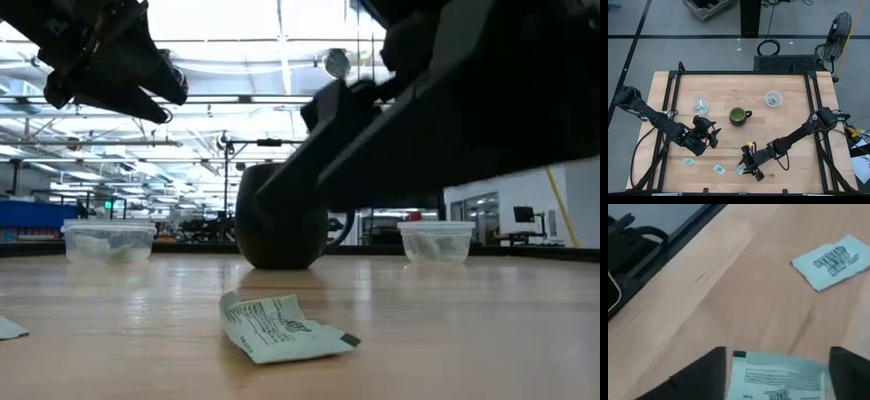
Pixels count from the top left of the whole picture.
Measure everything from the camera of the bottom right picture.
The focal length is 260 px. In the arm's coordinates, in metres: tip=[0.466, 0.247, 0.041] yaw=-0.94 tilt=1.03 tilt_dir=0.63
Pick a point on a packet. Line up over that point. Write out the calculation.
Packet: pixel (777, 384)
Where the gripper would land: (772, 391)
Error right in the image: about 0.003 m
Error up in the image: about 0.004 m
Image right, in the arm's axes = (cos(yaw), sin(yaw)) = (cos(-0.94), sin(-0.94)) = (0.590, -0.808)
Image up, in the arm's axes = (-sin(yaw), cos(yaw)) = (0.808, 0.590)
Move = error right * image right + error up * image up = 0.003 * (0.590, -0.808) + 0.004 * (0.808, 0.590) = (0.005, 0.000) m
Target = tip + move = (0.466, 0.247) + (0.005, 0.000) = (0.471, 0.247) m
Distance to move = sqrt(0.005^2 + 0.000^2) = 0.005 m
Lined up before moving (within 0.02 m)? 0.005 < 0.02, so yes
